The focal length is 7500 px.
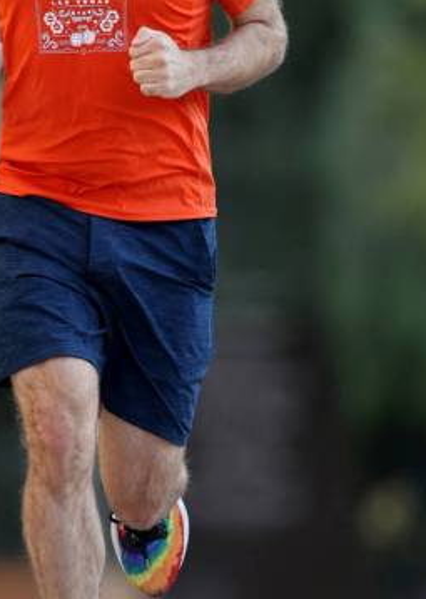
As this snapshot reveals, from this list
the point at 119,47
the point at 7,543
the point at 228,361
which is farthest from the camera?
the point at 228,361

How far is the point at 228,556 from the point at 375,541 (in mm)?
1421

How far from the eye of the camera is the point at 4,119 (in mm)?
14267

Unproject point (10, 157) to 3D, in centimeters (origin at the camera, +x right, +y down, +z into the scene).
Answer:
(-38, -27, 1413)

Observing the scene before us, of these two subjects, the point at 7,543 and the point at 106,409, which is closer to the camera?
the point at 106,409

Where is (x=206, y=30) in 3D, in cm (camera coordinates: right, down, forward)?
(-1, -51, 1420)

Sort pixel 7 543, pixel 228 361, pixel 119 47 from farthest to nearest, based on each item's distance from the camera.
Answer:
pixel 228 361 → pixel 7 543 → pixel 119 47

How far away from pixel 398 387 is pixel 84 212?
130 feet

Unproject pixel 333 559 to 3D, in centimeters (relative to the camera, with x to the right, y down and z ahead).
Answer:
(87, 189, 5432)

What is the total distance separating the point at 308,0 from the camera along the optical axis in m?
53.1

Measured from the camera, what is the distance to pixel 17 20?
13937 millimetres

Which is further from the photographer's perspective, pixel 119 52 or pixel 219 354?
pixel 219 354

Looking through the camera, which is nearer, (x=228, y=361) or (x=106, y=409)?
(x=106, y=409)

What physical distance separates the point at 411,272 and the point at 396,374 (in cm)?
129

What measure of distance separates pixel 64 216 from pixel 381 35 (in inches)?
1487

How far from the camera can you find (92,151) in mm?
13988

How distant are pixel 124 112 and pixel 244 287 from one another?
136 ft

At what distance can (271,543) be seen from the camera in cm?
5437

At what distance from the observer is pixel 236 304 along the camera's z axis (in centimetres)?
5513

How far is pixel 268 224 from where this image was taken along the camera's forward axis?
54757mm

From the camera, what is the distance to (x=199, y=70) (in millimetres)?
13716

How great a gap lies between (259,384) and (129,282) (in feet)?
132

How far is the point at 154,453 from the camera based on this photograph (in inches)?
573
